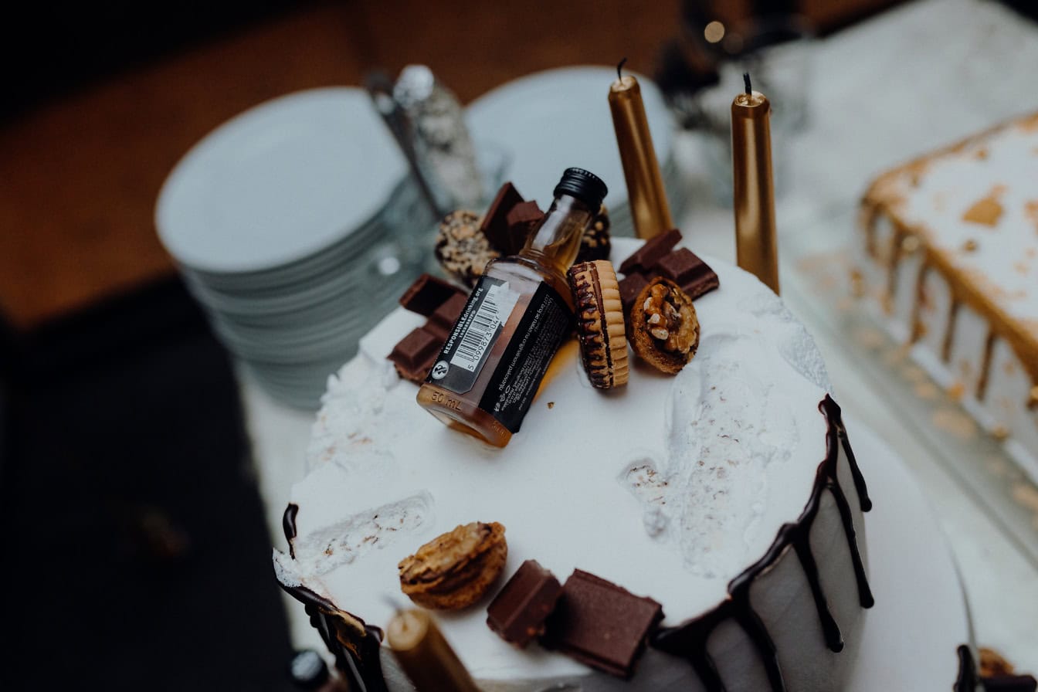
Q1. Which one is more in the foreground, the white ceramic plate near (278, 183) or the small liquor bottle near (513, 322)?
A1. small liquor bottle

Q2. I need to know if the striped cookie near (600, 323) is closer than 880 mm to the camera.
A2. Yes

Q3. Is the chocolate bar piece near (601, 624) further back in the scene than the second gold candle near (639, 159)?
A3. No

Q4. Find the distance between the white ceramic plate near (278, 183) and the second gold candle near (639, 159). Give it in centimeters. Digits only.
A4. 33

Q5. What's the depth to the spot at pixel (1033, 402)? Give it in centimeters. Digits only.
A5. 59

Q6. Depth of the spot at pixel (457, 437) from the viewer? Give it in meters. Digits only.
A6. 0.51

